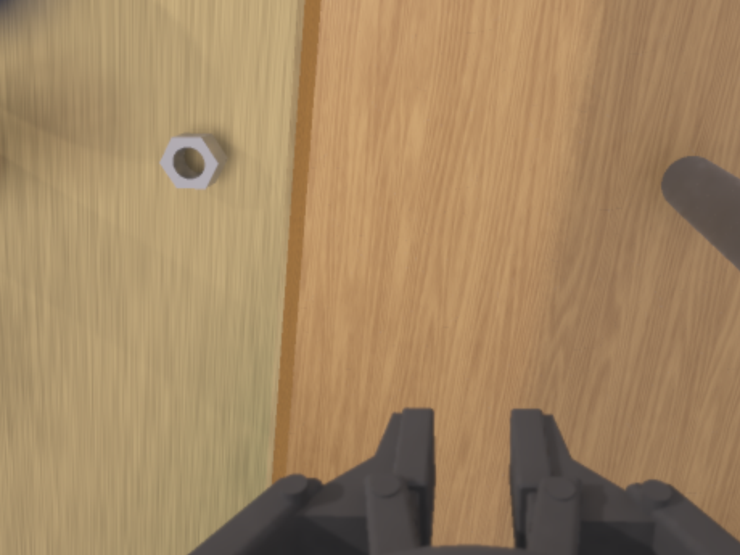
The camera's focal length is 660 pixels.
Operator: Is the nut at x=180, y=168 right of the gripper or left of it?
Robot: Left
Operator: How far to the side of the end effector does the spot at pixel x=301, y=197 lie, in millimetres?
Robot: 71 mm left
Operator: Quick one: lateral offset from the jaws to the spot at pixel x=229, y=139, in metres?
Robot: 0.092 m left
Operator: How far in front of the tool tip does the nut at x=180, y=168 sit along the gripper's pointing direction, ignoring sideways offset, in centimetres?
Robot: Approx. 12.7 cm
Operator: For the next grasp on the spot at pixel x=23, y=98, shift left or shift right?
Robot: Left
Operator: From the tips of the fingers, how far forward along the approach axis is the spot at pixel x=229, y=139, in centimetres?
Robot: Approx. 13.3 cm
